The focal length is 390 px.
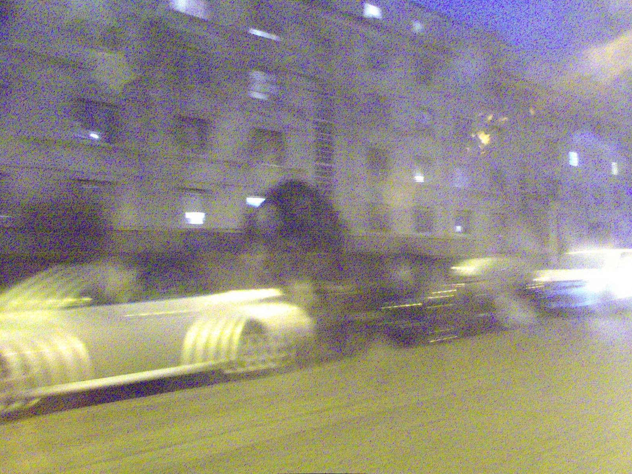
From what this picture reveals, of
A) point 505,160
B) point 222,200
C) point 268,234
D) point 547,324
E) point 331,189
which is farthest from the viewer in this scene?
point 505,160

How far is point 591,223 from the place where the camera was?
36.0m

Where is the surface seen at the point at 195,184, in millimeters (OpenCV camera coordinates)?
(-5279, -2226, 17319)

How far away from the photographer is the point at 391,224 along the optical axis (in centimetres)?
2266

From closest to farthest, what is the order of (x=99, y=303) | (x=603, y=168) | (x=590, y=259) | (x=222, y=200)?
1. (x=99, y=303)
2. (x=590, y=259)
3. (x=222, y=200)
4. (x=603, y=168)

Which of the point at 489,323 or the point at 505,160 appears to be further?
the point at 505,160

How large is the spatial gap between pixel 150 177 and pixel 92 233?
5.48 meters

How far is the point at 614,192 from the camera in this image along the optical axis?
36.5m

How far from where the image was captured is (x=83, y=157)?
15325mm

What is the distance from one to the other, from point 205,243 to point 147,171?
3.70 metres

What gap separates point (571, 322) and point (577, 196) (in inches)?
1229

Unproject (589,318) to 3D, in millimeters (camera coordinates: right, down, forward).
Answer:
(5817, 1677, 8073)

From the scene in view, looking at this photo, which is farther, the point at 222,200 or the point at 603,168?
the point at 603,168

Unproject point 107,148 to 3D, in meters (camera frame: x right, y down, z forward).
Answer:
(-8.24, -3.36, 15.69)

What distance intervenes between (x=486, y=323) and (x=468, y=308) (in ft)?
5.22

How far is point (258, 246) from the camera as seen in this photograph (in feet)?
43.0

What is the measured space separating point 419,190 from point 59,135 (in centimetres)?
1836

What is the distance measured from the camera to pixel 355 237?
839 inches

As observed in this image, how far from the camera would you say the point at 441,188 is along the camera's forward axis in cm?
2474

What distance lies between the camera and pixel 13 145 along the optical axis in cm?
1430

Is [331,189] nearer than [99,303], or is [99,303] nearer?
[99,303]

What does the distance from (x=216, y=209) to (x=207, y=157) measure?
229cm

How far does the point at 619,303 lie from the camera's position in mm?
10236
